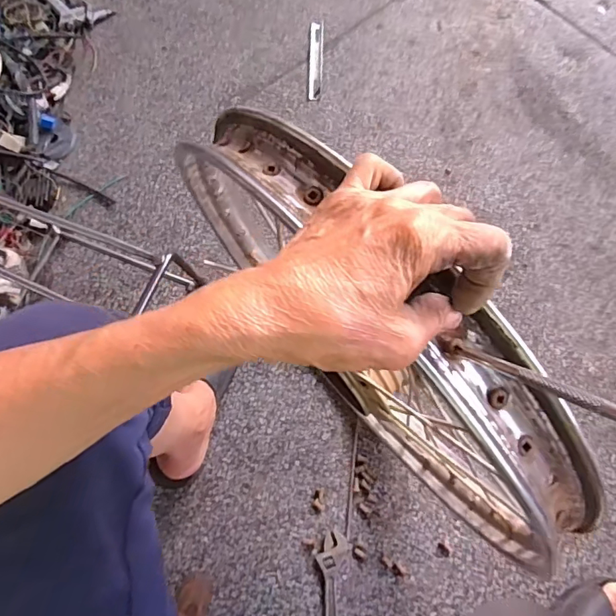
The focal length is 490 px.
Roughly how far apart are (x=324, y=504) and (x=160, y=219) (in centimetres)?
48.3

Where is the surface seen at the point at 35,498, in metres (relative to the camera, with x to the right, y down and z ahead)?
(-0.132, 0.091, 0.248)

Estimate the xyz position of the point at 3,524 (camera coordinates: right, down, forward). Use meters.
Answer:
(-0.147, 0.104, 0.249)

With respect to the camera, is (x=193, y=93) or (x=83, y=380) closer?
(x=83, y=380)

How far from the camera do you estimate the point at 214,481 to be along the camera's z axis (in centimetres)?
68.5

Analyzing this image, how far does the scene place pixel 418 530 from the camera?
67.4 cm

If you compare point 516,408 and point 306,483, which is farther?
point 306,483

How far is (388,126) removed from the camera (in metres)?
0.816

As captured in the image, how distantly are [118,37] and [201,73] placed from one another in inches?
7.30

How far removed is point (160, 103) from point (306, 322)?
30.04 inches

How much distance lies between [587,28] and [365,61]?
0.427 m

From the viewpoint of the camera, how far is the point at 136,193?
778 millimetres

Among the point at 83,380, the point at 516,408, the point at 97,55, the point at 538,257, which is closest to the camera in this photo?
the point at 83,380

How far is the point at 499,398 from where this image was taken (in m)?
0.270

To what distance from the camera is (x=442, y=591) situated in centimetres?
65.7

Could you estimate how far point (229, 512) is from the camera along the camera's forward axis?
677mm

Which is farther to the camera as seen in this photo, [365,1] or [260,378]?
[365,1]

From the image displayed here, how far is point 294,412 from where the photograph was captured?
2.311 feet

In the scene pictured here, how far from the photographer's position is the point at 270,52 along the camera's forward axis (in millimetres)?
846

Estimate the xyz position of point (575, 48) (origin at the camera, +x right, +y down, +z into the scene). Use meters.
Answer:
(0.493, -0.478, 0.859)

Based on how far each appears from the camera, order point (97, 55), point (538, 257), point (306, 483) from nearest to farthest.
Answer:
point (306, 483)
point (538, 257)
point (97, 55)

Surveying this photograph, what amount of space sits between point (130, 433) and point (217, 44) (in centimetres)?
78.7

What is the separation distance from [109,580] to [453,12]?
991mm
